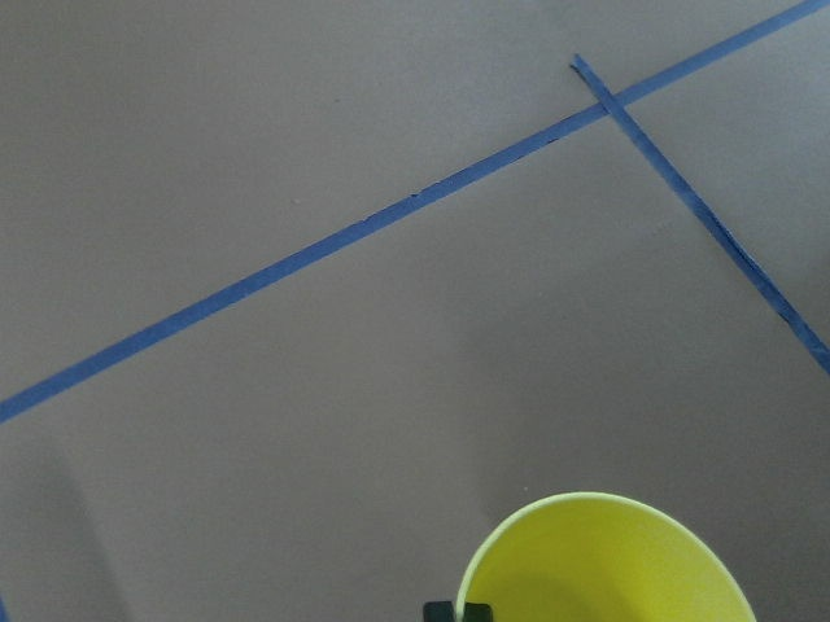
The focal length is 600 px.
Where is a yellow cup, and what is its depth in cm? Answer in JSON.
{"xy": [601, 570], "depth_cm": 21.8}
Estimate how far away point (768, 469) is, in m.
0.29
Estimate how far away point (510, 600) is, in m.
0.23
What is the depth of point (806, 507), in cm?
28.6
